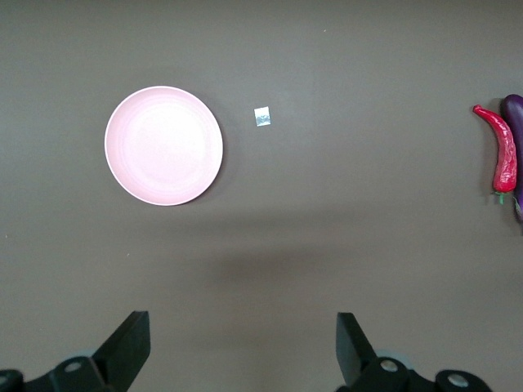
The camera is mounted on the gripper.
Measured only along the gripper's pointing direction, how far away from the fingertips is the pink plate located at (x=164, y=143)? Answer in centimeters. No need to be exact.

39 cm.

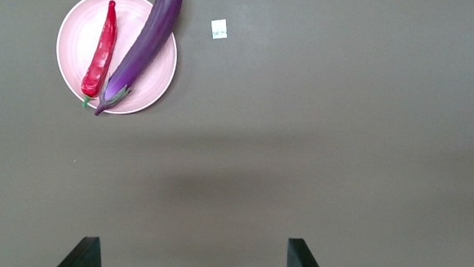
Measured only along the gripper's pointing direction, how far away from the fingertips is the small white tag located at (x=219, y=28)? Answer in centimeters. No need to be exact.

39 cm.

